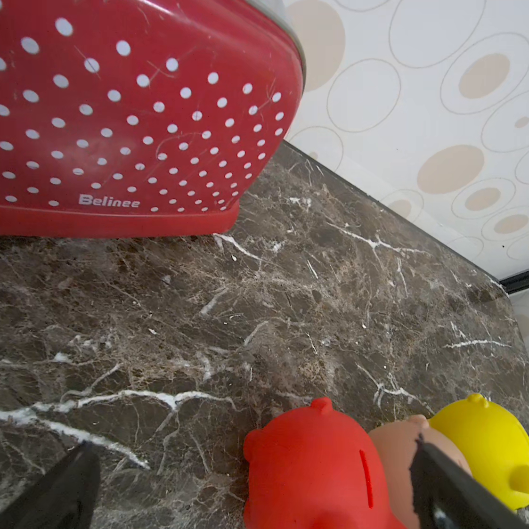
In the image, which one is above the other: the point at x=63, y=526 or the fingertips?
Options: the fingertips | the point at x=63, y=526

the fingertips

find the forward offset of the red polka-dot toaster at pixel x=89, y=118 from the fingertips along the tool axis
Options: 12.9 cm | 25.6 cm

12.9 cm

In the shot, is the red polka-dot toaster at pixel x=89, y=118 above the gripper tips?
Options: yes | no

yes

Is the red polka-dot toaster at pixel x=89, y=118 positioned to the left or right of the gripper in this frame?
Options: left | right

left

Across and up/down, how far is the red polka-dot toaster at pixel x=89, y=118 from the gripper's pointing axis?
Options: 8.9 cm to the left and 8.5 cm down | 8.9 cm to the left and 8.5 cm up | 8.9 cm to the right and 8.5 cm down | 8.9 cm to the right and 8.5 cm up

8.9 cm to the left and 8.5 cm up

